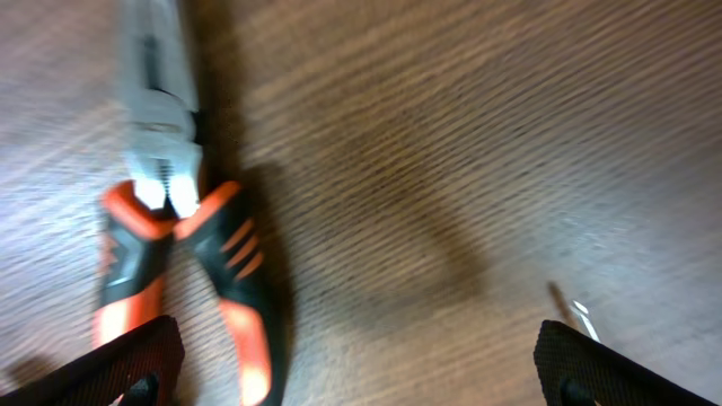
The spot at [223, 329] lies at roughly 11.9 cm from the camera.
Taking depth into account, the spot at [364, 190] and the spot at [109, 128] are 7.3 cm apart.
The spot at [167, 323] sits 8.9 cm from the camera.
The distance between the camera and the spot at [480, 185] comes out to 10.4 cm.
